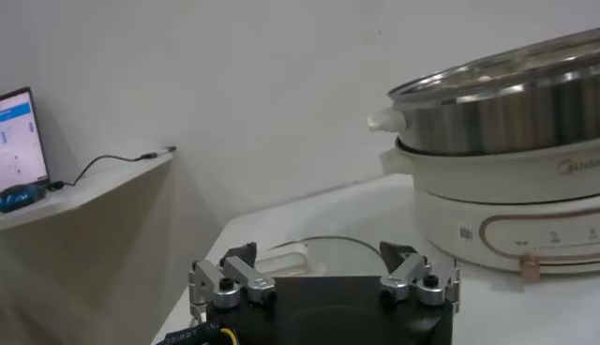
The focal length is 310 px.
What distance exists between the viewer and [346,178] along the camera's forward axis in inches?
30.38

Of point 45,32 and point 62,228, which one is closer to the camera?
point 45,32

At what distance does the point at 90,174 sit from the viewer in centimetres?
76.5

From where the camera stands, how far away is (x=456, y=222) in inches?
13.99

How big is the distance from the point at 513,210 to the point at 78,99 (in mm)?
919

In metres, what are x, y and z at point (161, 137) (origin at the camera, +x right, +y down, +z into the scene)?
(-0.355, -0.095, 0.771)

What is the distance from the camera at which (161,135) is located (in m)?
0.77

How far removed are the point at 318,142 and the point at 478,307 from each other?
0.51 metres

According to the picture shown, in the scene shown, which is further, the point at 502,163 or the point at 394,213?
the point at 394,213

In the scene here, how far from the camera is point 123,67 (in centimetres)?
72.6

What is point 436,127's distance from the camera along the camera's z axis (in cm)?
32.8

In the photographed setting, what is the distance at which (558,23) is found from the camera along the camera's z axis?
642mm

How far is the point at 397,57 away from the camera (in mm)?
681

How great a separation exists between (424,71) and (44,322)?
4.353 ft

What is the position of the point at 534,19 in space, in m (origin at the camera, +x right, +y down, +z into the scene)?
(0.488, -0.328, 0.642)

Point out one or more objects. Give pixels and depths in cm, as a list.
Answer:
- steamer [506,112]: 27.4 cm
- cover [328,253]: 50.5 cm

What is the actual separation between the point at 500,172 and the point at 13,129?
1010mm

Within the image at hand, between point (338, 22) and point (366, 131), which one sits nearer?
point (338, 22)
